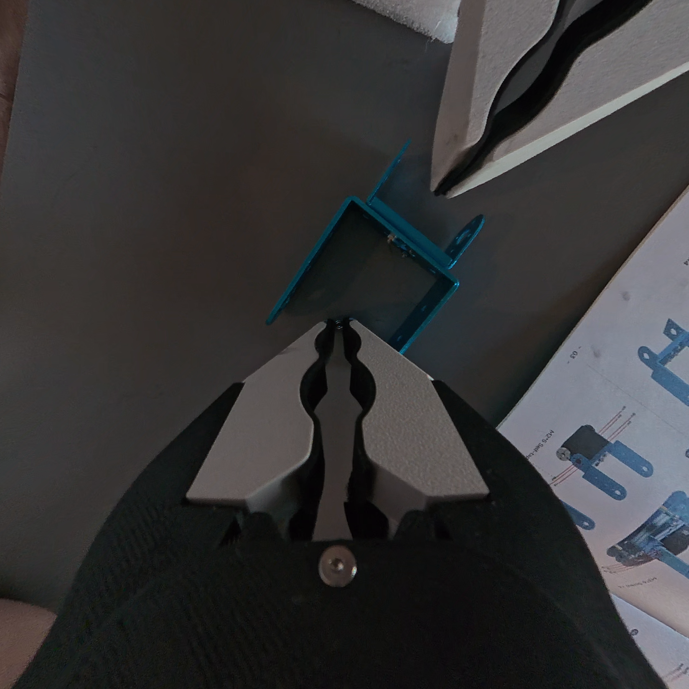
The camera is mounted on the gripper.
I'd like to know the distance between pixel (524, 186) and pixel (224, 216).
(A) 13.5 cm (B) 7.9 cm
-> A
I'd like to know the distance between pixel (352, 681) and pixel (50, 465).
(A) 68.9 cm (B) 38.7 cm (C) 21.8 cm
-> C
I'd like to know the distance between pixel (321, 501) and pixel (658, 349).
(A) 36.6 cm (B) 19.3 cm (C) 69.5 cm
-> B
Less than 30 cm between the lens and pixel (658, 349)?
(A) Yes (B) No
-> A
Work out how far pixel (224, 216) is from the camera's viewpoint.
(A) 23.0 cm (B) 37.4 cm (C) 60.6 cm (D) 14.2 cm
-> D
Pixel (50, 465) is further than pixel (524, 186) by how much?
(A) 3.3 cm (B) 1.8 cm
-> A
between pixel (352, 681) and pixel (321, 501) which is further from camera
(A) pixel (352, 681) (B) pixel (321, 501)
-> B
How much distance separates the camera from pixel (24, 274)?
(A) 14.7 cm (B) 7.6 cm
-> A
